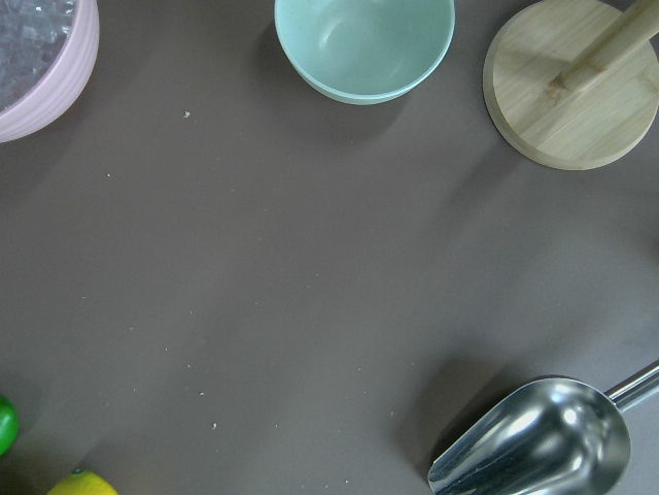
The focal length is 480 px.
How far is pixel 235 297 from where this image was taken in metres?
0.39

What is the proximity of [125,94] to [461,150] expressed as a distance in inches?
11.31

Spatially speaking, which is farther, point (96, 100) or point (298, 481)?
point (96, 100)

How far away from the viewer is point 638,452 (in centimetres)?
38.2

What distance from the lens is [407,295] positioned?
15.33 inches

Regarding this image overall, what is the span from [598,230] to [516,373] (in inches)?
5.45

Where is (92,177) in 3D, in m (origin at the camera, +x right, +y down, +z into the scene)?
(-0.197, -0.056, 0.393)

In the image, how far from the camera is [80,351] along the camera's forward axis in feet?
1.25

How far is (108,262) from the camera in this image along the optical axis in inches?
15.22

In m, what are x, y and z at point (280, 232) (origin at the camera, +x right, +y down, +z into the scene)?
(-0.041, -0.011, 0.392)

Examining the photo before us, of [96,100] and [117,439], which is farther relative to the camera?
[96,100]

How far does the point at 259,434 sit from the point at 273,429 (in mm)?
11

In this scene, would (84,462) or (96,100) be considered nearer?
(84,462)

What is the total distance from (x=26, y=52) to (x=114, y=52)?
0.07m

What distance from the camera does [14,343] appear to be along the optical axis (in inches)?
14.92

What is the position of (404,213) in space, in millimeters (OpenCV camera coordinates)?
(61, -27, 396)

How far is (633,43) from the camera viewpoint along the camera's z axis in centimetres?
31.8

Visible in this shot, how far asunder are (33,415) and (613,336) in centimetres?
47.0

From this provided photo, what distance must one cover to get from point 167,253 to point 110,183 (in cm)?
7.5

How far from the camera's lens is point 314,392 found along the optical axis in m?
0.38

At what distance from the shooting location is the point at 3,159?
393mm
